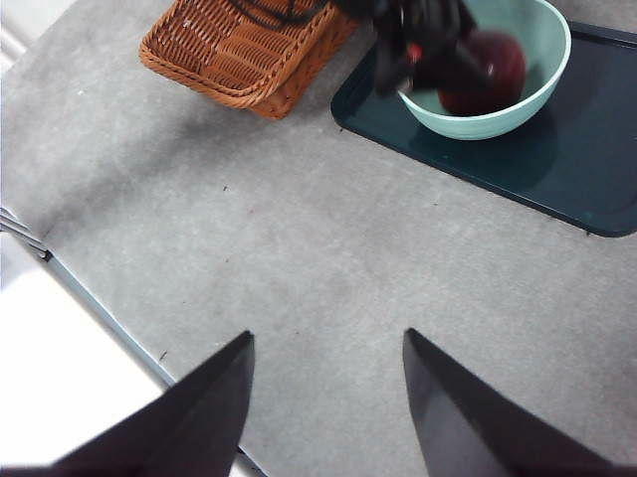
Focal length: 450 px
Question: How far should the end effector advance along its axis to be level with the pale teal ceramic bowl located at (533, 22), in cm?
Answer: 25.9 centimeters

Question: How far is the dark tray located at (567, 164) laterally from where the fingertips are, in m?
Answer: right by 0.171 meters

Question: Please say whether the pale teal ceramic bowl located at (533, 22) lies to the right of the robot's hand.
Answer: yep

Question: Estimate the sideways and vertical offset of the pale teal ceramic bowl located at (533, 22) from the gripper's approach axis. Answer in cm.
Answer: right by 15.1 centimeters, up by 10.0 centimeters

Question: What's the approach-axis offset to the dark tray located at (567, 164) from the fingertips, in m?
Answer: 0.213 meters

